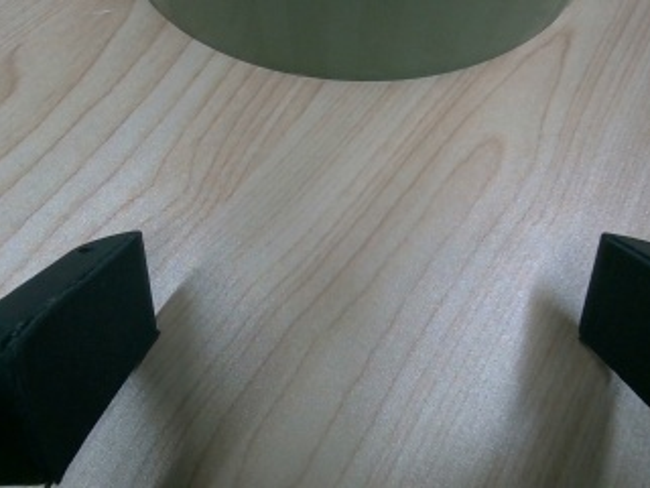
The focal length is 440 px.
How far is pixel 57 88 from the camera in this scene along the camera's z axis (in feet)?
0.411

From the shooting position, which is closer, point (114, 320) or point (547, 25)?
point (114, 320)

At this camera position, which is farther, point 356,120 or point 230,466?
point 356,120

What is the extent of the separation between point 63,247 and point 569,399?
0.384 feet

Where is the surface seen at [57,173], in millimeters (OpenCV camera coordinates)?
(-68, -18, 113)

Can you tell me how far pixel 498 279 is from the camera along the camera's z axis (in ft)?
0.326

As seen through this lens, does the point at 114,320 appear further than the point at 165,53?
No

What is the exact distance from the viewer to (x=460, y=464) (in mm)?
84

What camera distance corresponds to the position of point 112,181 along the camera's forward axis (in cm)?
11.2

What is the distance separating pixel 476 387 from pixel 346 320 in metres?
0.030

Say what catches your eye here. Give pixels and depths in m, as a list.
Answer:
- green bucket (358, 35): 0.099 m
- light wooden table (348, 265): 0.102 m

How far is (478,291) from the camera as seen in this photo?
0.323 feet

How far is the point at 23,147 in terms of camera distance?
0.117m

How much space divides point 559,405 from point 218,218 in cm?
8.5

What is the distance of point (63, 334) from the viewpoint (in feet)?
0.202

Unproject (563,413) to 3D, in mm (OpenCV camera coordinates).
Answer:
(48, 34, 87)

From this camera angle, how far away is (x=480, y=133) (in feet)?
0.383
